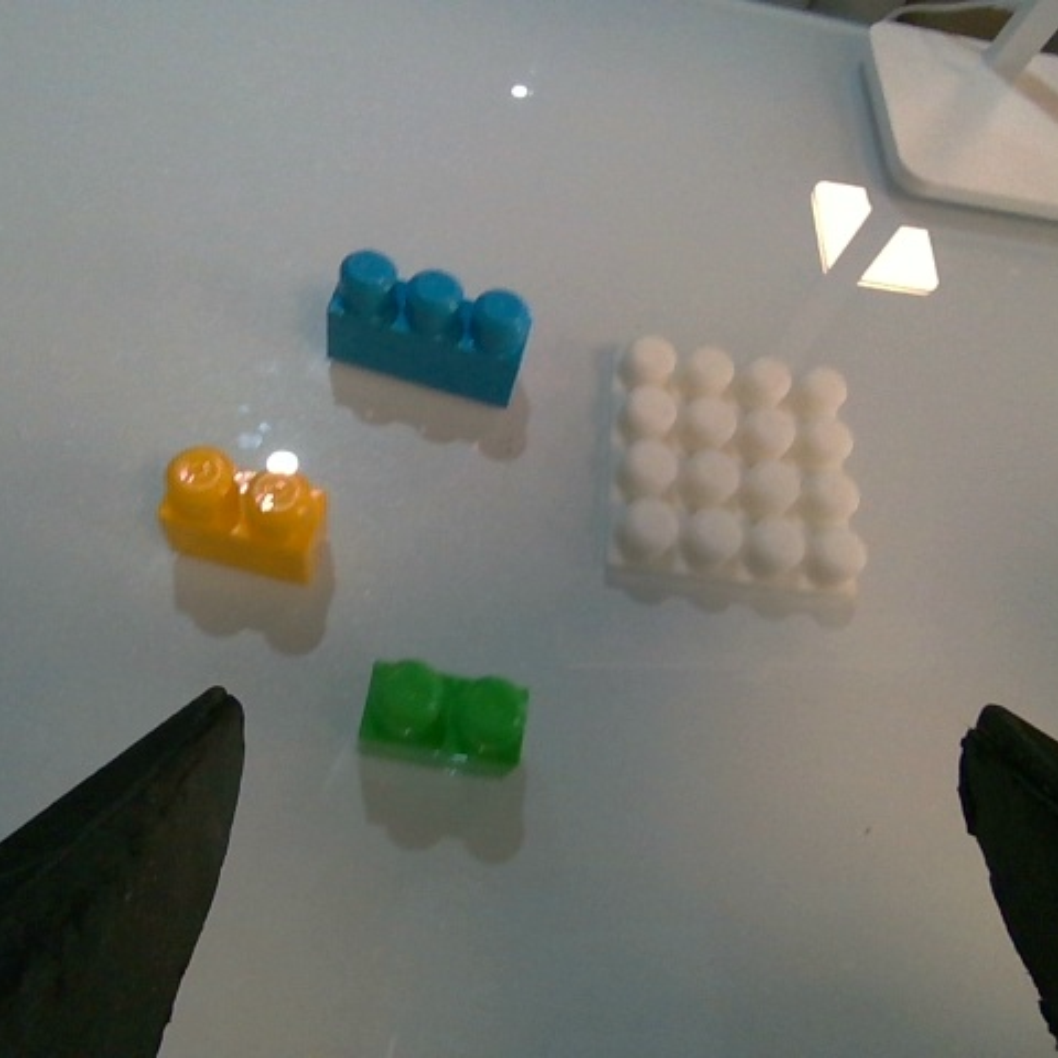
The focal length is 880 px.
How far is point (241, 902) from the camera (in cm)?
32.8
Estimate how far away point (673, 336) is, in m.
0.486
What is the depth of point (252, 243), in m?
0.461
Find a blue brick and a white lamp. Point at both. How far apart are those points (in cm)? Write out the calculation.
Blue brick: at (415, 331), depth: about 40.4 cm
White lamp: at (1001, 126), depth: about 60.7 cm
Difference in the image plane: about 43.0 cm
Depth difference = 60.7 - 40.4 = 20.3 cm
Distance = sqrt(difference in the image plane^2 + depth difference^2) = sqrt(43.0^2 + 20.3^2) = 47.6 cm
